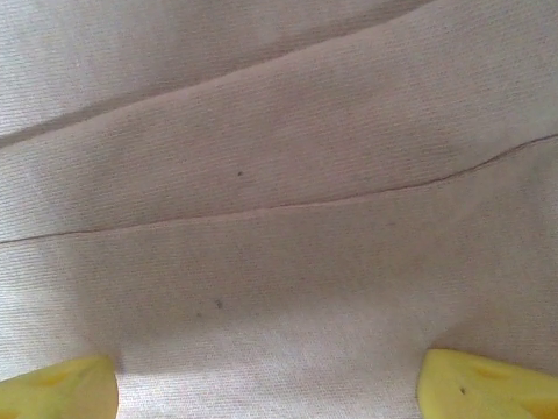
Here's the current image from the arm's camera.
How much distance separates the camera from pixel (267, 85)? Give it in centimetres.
It's 8.5 centimetres away.

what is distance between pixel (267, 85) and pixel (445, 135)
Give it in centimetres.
Around 3.4 centimetres, point to point.

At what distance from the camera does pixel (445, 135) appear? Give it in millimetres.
It's roughly 84 millimetres from the lens.

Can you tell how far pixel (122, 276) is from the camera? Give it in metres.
Pixel (122, 276) sits about 0.097 metres away.

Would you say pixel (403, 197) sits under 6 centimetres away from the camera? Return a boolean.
false

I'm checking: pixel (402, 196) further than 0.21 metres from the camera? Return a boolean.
false

